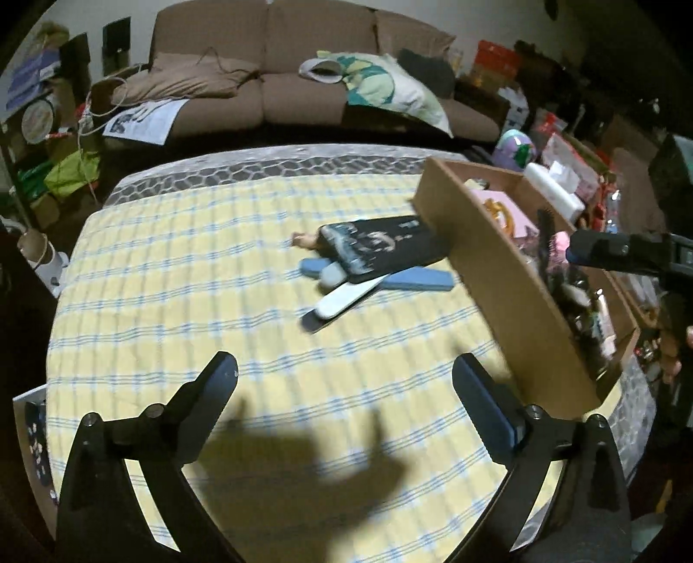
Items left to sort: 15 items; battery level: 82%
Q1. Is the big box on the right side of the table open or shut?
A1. Open, with items inside

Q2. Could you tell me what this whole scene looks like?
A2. A table covered with a yellow and blue checked cloth holds a small pile of flat items, including a dark patterned pouch and blue and white strips. A cardboard box full of assorted things sits on the right, and two black gripper fingers reach in from the bottom. Behind the table is a brown sofa with cushions, with clutter on both sides of the room.

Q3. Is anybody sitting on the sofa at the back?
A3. No, nobody is sitting on the sofa.

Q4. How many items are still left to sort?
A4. There are 15 items left to sort.

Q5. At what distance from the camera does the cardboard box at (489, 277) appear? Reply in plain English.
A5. 26.4 centimeters or so.

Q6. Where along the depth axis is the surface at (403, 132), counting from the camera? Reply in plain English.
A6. About 94.8 centimeters from the camera.

